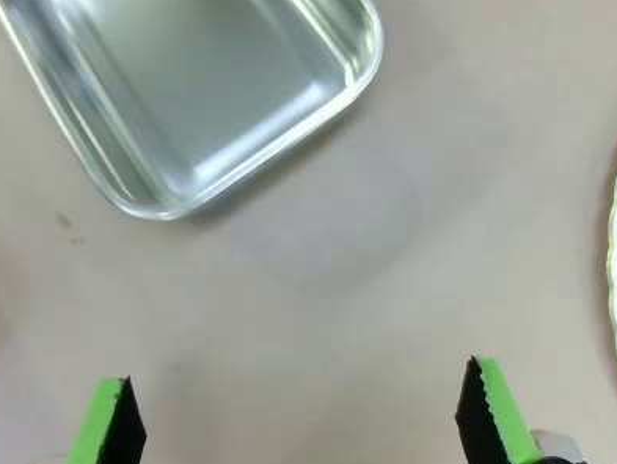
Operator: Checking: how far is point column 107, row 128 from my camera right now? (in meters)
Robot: 0.255 meters.
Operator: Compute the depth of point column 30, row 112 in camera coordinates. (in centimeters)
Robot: 27.2 centimeters.
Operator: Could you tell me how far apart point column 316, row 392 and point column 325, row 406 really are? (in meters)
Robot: 0.008 meters.
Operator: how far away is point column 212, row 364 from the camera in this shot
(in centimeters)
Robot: 25.7 centimeters.
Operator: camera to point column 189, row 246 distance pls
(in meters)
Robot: 0.262 meters.
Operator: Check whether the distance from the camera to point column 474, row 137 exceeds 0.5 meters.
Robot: No.
